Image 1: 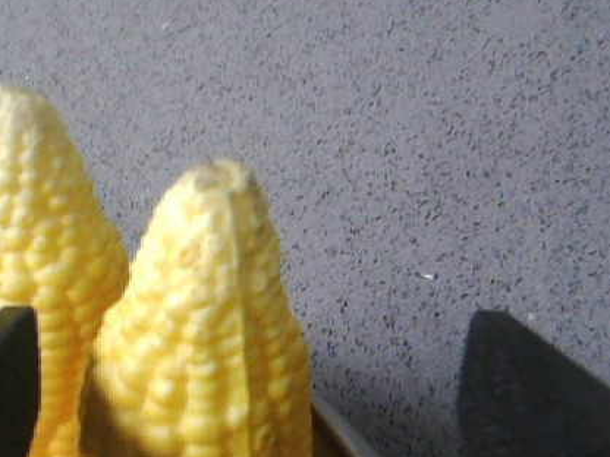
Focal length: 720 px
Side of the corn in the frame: left.
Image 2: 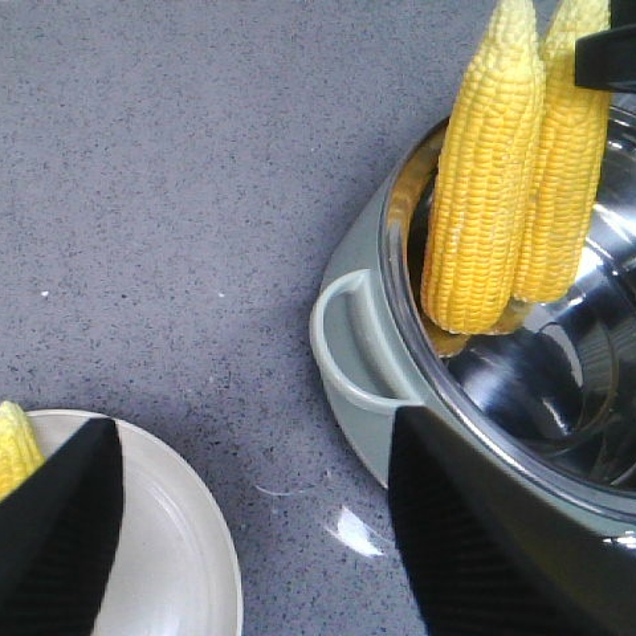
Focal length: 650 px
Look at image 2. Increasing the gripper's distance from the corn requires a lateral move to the left.
